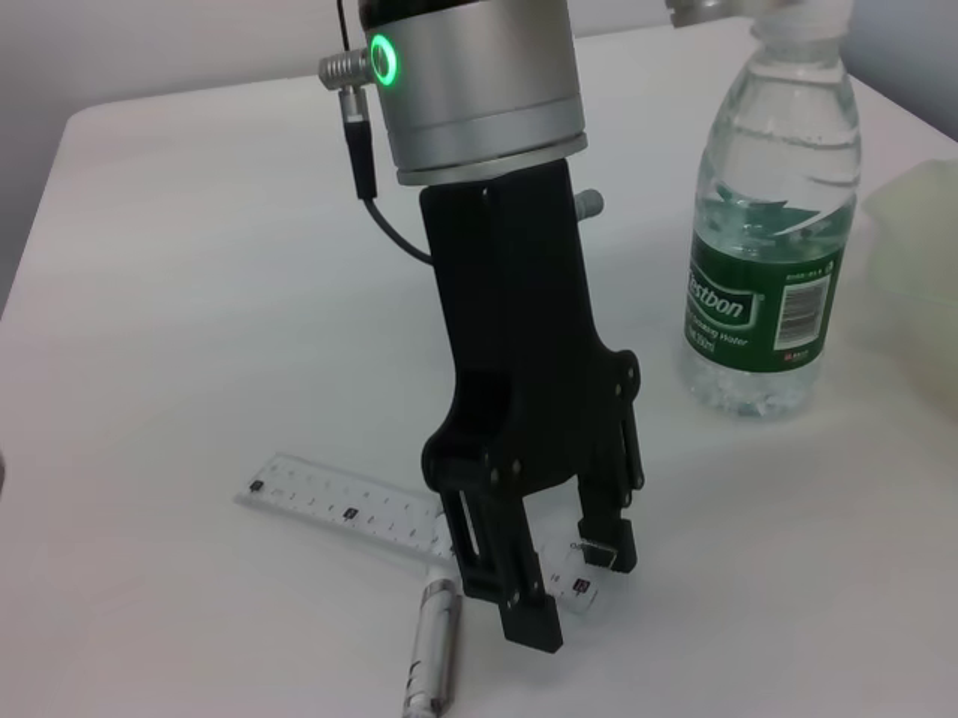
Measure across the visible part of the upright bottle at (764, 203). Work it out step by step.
Actual size ≈ 5.9 cm
Edge pixels: (695, 193), (853, 216)
Apparent size = √((853 - 695)² + (216 - 193)²) = 160 px
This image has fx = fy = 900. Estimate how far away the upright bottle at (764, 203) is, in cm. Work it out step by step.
Depth = focal length × actual size / apparent size = 900 × 5.9 / 160 = 33.2 cm
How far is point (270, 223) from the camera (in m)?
0.563
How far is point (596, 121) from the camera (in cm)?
65.7
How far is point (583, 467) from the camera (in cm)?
26.9
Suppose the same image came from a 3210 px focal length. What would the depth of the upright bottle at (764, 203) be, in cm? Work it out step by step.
Depth = focal length × actual size / apparent size = 3210 × 5.9 / 160 = 118.4 cm
